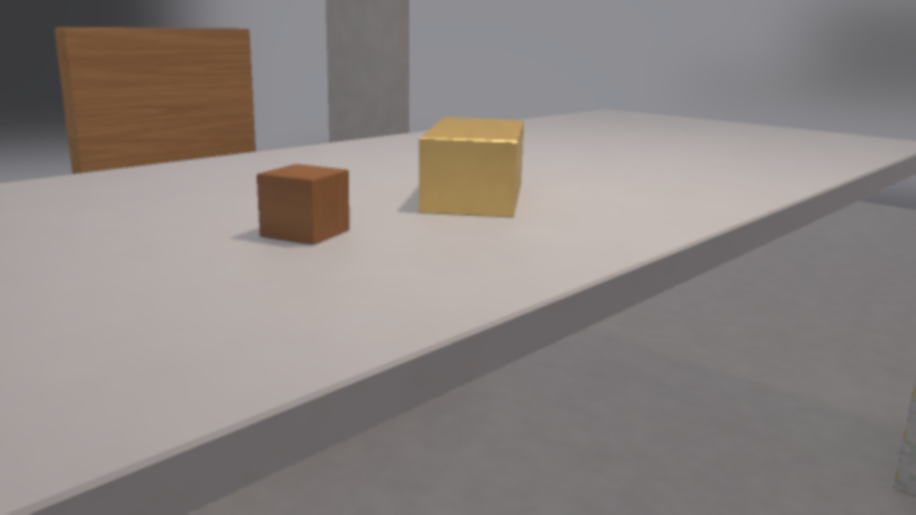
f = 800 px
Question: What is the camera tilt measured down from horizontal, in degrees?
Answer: approximately 17 degrees

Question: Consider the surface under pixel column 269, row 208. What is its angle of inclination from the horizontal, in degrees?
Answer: approximately 90 degrees

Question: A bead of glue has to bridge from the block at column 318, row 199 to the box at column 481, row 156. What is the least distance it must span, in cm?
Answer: approximately 7.6 centimetres

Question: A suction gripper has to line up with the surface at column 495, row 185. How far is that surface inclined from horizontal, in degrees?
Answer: approximately 90 degrees

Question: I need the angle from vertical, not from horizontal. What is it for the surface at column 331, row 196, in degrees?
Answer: approximately 0 degrees

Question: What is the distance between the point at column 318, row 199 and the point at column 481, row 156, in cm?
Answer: approximately 14.6 centimetres

